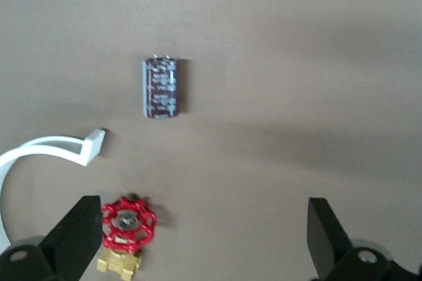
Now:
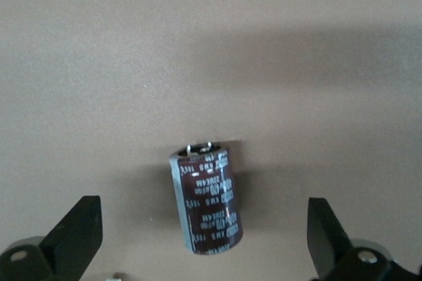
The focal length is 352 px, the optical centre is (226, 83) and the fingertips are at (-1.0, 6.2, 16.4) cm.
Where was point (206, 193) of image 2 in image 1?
[158, 82]
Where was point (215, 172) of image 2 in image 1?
[166, 72]
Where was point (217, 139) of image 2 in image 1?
[175, 56]
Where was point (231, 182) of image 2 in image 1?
[175, 80]
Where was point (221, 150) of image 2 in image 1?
[173, 61]
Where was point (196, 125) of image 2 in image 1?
[164, 45]
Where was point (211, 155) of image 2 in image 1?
[165, 61]
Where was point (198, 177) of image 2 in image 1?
[155, 71]
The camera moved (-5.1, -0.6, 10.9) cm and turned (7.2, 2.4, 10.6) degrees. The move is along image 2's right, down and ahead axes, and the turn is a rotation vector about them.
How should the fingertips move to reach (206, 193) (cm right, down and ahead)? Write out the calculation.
Match in image 1: (158, 82)
Lens distortion: small
Without the rotation = (158, 82) rotated by (-7.2, -2.4, -10.6) degrees = (147, 141)
Disparity in x = 147 - 206 = -59 px
Pixels from centre = 147 - 226 = -79 px
Depth = (focal length * move right - pixels from centre * move ahead) / disparity = (352 * (-5.1) - (-79) * 10.9) / (-59) = (-1795.2 - (-861.1)) / (-59) = -934.1 / (-59) = 15.8 cm
Right of the camera = (x - centre x) * depth / focal length = (206 - 226) * 15.8 / 352 = -0.9 cm
Down from the camera = (y - centre y) * depth / focal length = (193 - 83) * 15.8 / 352 = 4.9 cm
From the fingertips = (right, down, depth) - fingertips = (-0.9, 4.9, 15.8) - (-1.0, 6.2, 16.4) = (0.1, -1.3, -0.6) cm
Is that point where the fingertips would close? maybe
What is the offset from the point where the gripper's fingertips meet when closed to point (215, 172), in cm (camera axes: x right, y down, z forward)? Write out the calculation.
Match in image 1: (166, 72)
Lens distortion: small
Without the rotation = (166, 72) rotated by (-7.2, -2.4, -10.6) degrees = (153, 129)
Disparity in x = 153 - 215 = -62 px
Pixels from centre = 153 - 226 = -73 px
Depth = (focal length * move right - pixels from centre * move ahead) / disparity = (352 * (-5.1) - (-73) * 10.9) / (-62) = (-1795.2 - (-795.7)) / (-62) = -999.5 / (-62) = 16.1 cm
Right of the camera = (x - centre x) * depth / focal length = (215 - 226) * 16.1 / 352 = -0.5 cm
Down from the camera = (y - centre y) * depth / focal length = (172 - 83) * 16.1 / 352 = 4.1 cm
From the fingertips = (right, down, depth) - fingertips = (-0.5, 4.1, 16.1) - (-1.0, 6.2, 16.4) = (0.5, -2.1, -0.3) cm
Is that point where the fingertips would close? no
